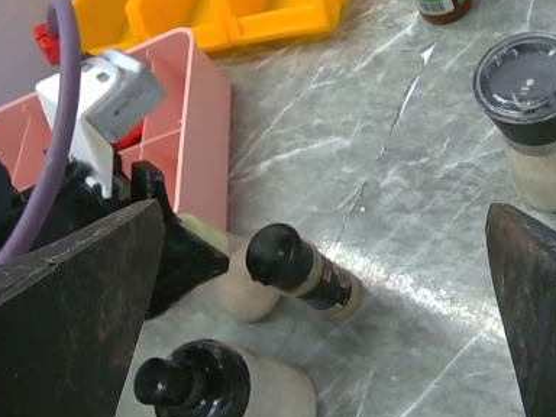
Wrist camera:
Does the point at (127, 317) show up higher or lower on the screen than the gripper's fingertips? Lower.
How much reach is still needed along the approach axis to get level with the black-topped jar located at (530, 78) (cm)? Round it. 15 centimeters.
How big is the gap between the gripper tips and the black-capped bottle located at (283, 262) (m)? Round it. 0.22 meters.
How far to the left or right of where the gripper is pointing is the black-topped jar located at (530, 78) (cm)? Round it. 11 centimeters to the right.
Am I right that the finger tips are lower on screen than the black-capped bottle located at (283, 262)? No.
